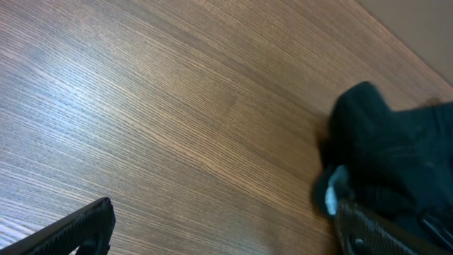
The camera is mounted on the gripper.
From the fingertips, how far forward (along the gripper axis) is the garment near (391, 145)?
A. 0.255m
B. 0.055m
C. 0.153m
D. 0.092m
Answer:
C. 0.153m
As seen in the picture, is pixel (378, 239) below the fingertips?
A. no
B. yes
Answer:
B. yes
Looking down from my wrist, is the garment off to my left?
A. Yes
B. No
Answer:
B. No
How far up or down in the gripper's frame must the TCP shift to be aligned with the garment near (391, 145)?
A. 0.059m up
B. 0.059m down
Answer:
B. 0.059m down
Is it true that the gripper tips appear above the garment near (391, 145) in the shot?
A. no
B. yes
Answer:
A. no
